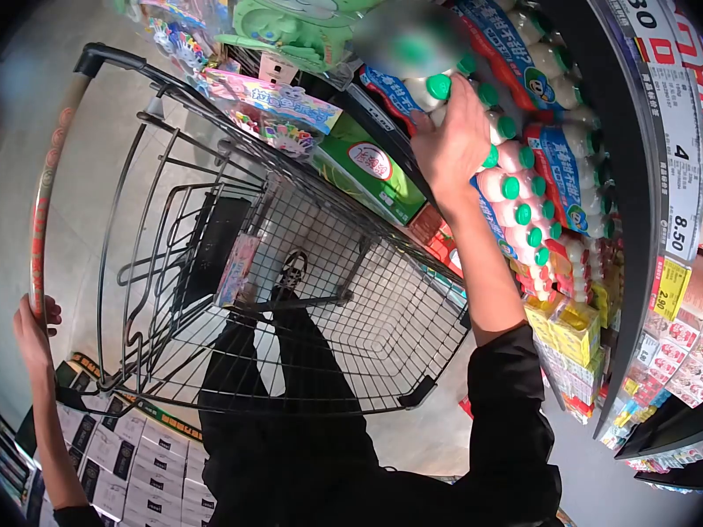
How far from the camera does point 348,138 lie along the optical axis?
1.843ft

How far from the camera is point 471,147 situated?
256mm

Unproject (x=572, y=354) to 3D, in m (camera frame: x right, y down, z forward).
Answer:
(0.553, 0.225, 0.477)

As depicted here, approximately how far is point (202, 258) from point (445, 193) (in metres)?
0.404

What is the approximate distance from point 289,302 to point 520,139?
0.656 metres

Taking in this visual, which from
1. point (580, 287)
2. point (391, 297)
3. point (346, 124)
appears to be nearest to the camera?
point (580, 287)

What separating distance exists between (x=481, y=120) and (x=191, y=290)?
20.31 inches

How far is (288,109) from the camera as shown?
0.300 meters

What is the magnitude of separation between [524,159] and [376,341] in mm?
627

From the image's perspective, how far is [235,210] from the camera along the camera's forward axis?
1.580 feet

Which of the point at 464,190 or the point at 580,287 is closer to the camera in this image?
the point at 464,190

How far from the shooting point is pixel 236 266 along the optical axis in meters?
0.570

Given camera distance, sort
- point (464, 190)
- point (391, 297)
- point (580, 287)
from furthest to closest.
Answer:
point (391, 297) > point (580, 287) > point (464, 190)

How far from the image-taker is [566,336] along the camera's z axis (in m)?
0.438

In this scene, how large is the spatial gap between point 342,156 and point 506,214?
379mm

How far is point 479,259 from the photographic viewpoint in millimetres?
282

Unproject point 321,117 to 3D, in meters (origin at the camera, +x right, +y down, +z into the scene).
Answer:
(-0.038, -0.183, 0.303)

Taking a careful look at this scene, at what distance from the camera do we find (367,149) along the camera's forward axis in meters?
0.581

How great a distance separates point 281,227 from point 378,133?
1.206 ft

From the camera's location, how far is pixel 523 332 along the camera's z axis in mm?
252

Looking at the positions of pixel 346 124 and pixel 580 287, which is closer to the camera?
pixel 580 287

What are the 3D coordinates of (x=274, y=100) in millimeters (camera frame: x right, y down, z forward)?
(-97, -204, 284)
